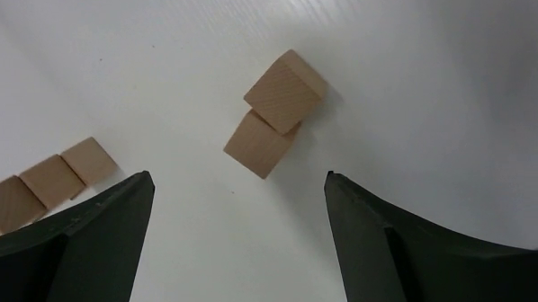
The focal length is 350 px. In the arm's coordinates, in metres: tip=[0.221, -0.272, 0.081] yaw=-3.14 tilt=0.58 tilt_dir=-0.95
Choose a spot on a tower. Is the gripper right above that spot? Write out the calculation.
Tower: at (40, 186)
Going straight down, the gripper lands at: (272, 141)
Offset right in the image ≈ -0.146 m
Offset up in the image ≈ -0.040 m
Image right, in the arm's axes = (cos(yaw), sin(yaw)) = (cos(-3.14), sin(-3.14)) = (-1.000, -0.002)
Image up, in the arm's axes = (-sin(yaw), cos(yaw)) = (0.002, -1.000)
Move = offset right × image right + offset up × image up = -0.146 × (-1.000, -0.002) + (-0.040) × (0.002, -1.000) = (0.146, 0.040) m
New position = tip + move = (0.221, -0.272) + (0.146, 0.040) = (0.367, -0.232) m
Distance to move = √(0.146² + 0.040²) = 0.151 m
Lined up (within 0.02 m)? 0.151 ≥ 0.02, so no
